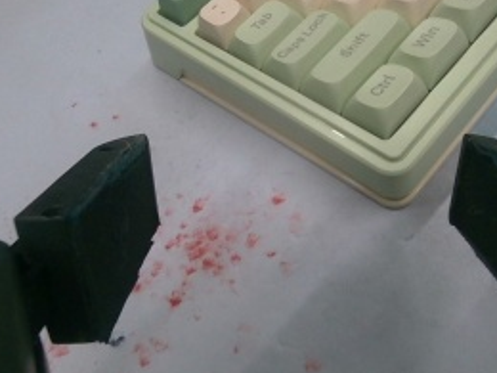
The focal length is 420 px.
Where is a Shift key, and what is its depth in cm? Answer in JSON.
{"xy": [362, 48], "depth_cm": 13.7}
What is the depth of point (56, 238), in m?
0.070
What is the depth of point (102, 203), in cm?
7.9
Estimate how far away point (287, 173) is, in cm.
15.8
